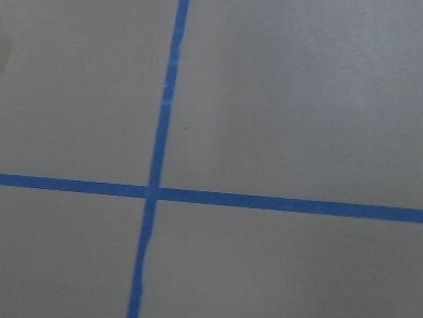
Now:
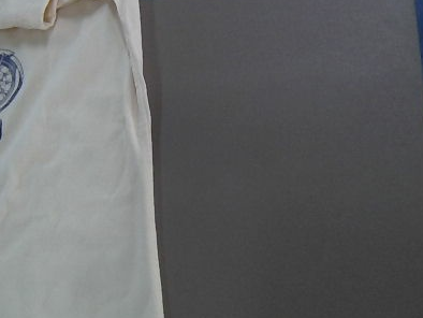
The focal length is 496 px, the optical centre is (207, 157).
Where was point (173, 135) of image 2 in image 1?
out of view
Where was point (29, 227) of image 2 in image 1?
out of view
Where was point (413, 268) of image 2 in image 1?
out of view
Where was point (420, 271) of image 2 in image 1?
out of view
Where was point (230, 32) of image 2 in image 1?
[4, 228]
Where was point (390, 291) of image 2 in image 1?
out of view
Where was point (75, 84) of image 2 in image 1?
out of view
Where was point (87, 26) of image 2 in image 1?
out of view
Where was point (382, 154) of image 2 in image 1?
out of view
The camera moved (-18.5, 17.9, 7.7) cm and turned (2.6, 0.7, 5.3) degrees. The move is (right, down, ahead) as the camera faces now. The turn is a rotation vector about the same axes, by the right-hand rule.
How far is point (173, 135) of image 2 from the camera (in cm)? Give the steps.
In image 1: out of view, so can't triangulate
Depth by eye: about 32.1 cm
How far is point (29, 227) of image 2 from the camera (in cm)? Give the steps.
In image 1: out of view, so can't triangulate
Depth by eye: about 32.0 cm
